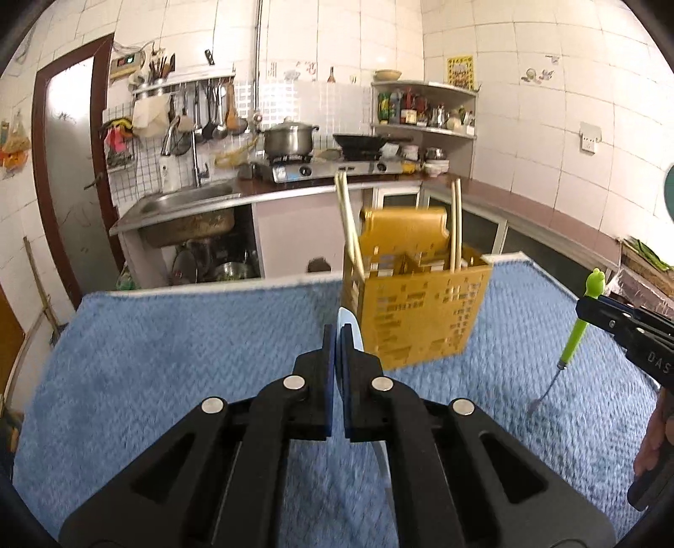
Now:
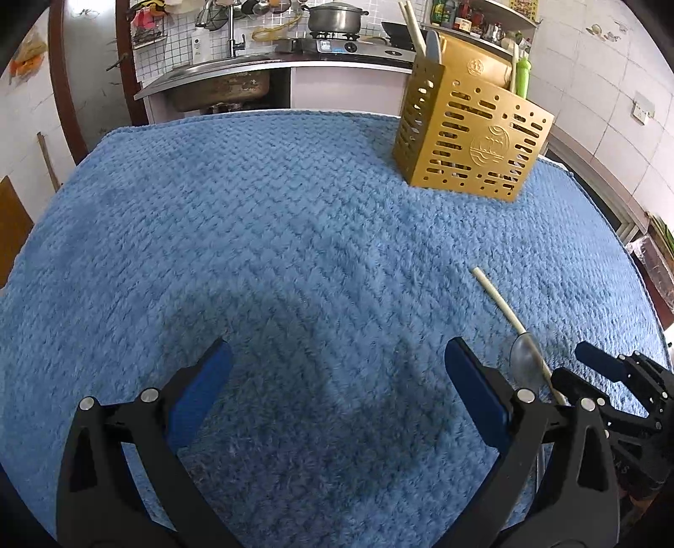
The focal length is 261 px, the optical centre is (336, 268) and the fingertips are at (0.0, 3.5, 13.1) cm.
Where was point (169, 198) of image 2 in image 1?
[153, 403]
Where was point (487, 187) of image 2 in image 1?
[432, 352]
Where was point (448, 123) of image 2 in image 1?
[379, 325]
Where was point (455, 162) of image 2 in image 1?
[394, 348]
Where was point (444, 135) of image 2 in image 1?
[378, 334]
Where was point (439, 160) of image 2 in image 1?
[378, 353]
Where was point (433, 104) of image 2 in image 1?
[360, 313]
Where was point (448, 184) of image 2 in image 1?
[392, 364]
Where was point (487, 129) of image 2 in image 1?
[420, 315]
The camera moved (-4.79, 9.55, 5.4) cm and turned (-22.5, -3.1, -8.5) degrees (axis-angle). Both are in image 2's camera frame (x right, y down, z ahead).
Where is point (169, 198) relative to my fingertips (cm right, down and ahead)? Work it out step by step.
In image 1: (153, 403)
Lens distortion: too large to triangulate
Estimated depth ≈ 20.9 cm
Right of the camera ≈ -16.3 cm
Down from the camera ≈ -6.9 cm
From the fingertips = (right, down, depth) − fingertips = (-16.3, -6.9, 20.9) − (0.0, 3.5, 13.1) = (-16.3, -10.4, 7.8) cm
Would the fingertips close on that exact spot? no
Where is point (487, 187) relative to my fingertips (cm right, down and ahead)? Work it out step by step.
In image 1: (432, 352)
Lens distortion: too large to triangulate
Estimated depth ≈ 25.2 cm
Right of the camera ≈ 17.3 cm
Down from the camera ≈ -9.3 cm
From the fingertips = (right, down, depth) − fingertips = (17.3, -9.3, 25.2) − (0.0, 3.5, 13.1) = (17.3, -12.8, 12.1) cm
Would the fingertips close on that exact spot? no
